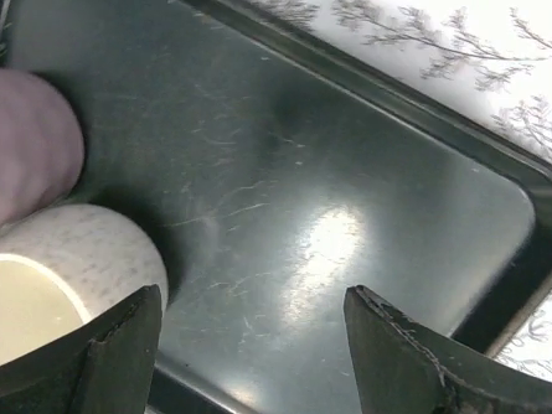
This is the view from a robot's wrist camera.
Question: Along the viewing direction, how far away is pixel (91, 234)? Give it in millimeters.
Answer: 239 millimetres

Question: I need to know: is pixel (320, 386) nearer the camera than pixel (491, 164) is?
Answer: No

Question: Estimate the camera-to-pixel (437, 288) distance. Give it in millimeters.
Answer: 263 millimetres

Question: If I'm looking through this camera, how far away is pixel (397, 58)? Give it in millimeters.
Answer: 242 millimetres

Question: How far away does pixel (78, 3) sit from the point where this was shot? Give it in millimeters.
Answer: 268 millimetres

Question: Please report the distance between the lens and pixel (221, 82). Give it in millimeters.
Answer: 262 millimetres

